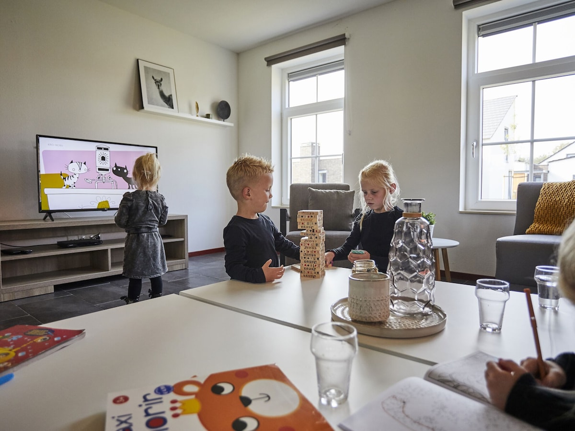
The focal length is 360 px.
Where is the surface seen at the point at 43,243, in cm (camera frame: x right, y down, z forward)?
(-223, 26, 329)

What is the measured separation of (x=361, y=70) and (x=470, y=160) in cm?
150

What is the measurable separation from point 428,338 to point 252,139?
4.67 meters

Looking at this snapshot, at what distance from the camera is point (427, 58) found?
3.45 meters

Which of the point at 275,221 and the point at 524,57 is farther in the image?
the point at 275,221

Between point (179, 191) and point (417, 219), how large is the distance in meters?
4.02

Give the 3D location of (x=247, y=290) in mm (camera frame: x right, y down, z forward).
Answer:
(-118, 220, 1054)

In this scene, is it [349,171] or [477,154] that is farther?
[349,171]

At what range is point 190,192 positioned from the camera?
4621mm

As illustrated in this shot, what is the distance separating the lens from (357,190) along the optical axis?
13.0ft

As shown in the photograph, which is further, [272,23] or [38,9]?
[272,23]

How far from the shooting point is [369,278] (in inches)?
30.3

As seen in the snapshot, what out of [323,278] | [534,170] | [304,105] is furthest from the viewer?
[304,105]

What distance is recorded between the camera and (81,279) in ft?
10.4

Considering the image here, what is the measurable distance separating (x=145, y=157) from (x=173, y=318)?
1944 mm

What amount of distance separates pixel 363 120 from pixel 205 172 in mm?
2157

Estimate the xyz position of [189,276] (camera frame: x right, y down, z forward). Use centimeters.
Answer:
(-96, 60, 355)

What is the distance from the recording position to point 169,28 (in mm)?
4312

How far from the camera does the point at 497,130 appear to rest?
10.8ft

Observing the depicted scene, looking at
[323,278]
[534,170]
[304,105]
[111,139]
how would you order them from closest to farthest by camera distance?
[323,278] → [534,170] → [111,139] → [304,105]

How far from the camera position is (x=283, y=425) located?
43 cm

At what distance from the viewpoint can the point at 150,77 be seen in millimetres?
4102

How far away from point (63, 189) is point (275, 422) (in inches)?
137
